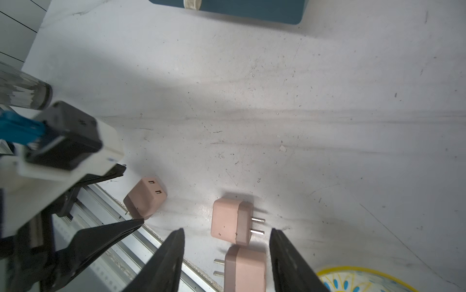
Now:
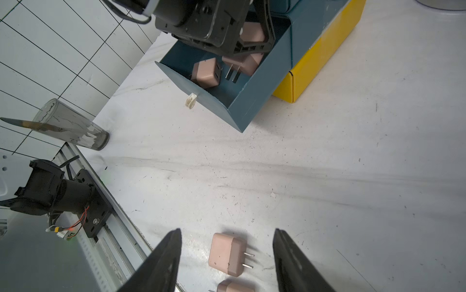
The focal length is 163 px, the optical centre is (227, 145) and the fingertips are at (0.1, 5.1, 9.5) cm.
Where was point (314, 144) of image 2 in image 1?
[337, 78]
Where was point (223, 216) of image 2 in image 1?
[222, 178]
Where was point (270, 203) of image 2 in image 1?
[280, 158]
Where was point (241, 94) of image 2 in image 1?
out of view
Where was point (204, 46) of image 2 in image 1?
out of view
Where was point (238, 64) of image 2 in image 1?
out of view
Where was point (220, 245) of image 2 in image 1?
[224, 213]
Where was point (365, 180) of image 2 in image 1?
[401, 121]
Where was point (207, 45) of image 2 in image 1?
out of view
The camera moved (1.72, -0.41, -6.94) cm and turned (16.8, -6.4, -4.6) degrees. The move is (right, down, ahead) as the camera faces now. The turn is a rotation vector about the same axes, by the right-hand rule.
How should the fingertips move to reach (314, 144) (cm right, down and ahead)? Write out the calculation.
Match in image 1: (337, 78)
Lens distortion: small
With the camera's turn undone = (337, 78) rotated by (-16.8, 6.4, 4.6) degrees = (360, 136)
Shift in x = 360 - 314 = 46 px
Pixels from centre = 360 - 227 = 133 px
Depth = (focal length · move right - pixels from centre · move ahead) / shift = (163 · 1.72 - 133 · (-6.94)) / 46 = (280.36 - (-923.02)) / 46 = 1203.38 / 46 = 26.2 cm
Right of the camera = (x - centre x) · depth / focal length = (314 - 227) · 26.2 / 163 = 14.0 cm
Down from the camera = (y - centre y) · depth / focal length = (144 - 145) · 26.2 / 163 = -0.2 cm
Offset = (right, down, depth) - fingertips = (14.0, -0.2, 26.2) - (0.1, 5.1, 9.5) = (13.9, -5.3, 16.7) cm
Would the fingertips close on that exact spot? no
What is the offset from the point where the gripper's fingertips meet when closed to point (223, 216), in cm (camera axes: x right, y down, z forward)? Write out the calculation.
Match in image 1: (222, 178)
Lens distortion: small, but non-square pixels can throw off triangulation
Estimated depth ≈ 27.1 cm
Right of the camera ≈ -0.6 cm
Down from the camera ≈ 10.9 cm
Offset = (right, down, depth) - fingertips = (-0.6, 10.9, 27.1) - (0.1, 5.1, 9.5) = (-0.7, 5.8, 17.6) cm
Would the fingertips close on that exact spot? no
